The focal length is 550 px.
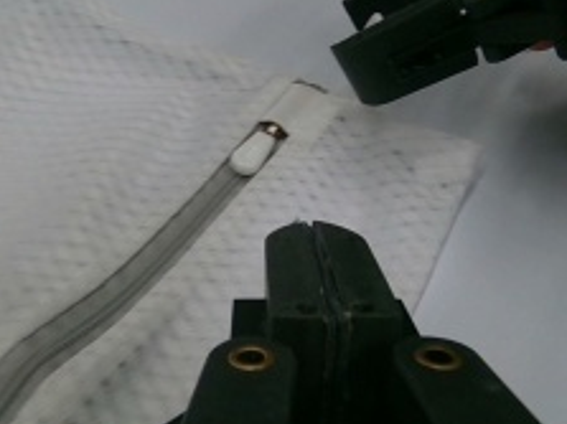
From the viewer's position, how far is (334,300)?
0.079 m

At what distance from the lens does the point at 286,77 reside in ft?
0.741

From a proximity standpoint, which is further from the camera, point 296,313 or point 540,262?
point 540,262

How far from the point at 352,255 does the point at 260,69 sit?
0.157 m

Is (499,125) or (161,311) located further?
(499,125)

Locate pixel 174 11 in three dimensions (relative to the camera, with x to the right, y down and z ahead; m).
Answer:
(-0.051, -0.094, 0.259)

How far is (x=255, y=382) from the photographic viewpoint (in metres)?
0.065

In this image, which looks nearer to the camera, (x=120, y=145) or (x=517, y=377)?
(x=517, y=377)

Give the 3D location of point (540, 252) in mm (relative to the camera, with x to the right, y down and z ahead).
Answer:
(82, 13, 181)

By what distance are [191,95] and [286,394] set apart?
17.3 cm

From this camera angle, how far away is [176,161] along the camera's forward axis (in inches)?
7.58

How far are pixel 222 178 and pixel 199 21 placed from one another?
0.101 m

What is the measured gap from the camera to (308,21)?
260mm

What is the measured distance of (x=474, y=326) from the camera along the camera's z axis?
0.161 m

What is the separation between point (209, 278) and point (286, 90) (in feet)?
0.302

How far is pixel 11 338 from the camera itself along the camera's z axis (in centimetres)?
14.1

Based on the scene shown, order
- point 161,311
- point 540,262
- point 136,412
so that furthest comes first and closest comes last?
1. point 540,262
2. point 161,311
3. point 136,412

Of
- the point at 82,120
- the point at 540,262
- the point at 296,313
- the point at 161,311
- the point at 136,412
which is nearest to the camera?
the point at 296,313

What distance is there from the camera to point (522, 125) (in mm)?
223

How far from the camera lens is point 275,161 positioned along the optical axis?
0.640 ft

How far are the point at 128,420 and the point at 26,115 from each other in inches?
5.04

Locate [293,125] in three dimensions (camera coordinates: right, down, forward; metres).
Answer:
(0.003, -0.032, 0.207)

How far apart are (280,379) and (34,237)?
12.7cm
